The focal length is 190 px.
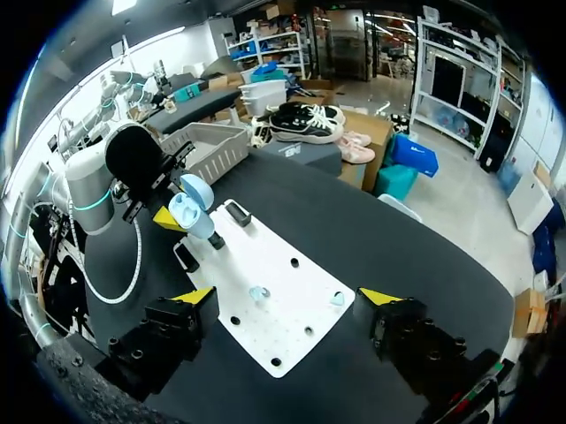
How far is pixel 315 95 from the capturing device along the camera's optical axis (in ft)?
7.003

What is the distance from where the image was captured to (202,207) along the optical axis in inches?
5.71

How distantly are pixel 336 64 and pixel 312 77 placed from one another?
1.637m

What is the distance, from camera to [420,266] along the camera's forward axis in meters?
0.241

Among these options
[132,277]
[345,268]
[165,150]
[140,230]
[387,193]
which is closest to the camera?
[345,268]

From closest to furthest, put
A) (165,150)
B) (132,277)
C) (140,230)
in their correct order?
(132,277)
(140,230)
(165,150)

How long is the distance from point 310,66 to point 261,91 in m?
2.064

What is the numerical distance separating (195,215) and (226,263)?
16.4 cm

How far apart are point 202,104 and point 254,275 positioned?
4.547 ft

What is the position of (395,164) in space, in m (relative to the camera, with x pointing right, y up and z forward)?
(0.722, 0.380, 1.047)

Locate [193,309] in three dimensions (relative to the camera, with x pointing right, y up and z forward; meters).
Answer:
(-0.042, -0.039, 0.069)

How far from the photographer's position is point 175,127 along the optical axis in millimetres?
992

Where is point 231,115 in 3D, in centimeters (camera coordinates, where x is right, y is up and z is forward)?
(-46.4, 89.1, 132.7)

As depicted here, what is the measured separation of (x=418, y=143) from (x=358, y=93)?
2020 mm

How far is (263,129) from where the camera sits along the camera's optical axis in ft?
2.710

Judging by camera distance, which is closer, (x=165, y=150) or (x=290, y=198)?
(x=290, y=198)

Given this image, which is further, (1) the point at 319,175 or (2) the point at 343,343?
(1) the point at 319,175

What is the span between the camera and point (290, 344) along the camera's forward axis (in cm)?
20.2

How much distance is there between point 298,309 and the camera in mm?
229

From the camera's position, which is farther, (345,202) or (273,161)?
(273,161)

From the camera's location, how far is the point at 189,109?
109.2 cm

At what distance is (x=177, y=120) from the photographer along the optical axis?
0.982 m

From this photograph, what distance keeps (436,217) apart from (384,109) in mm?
2247
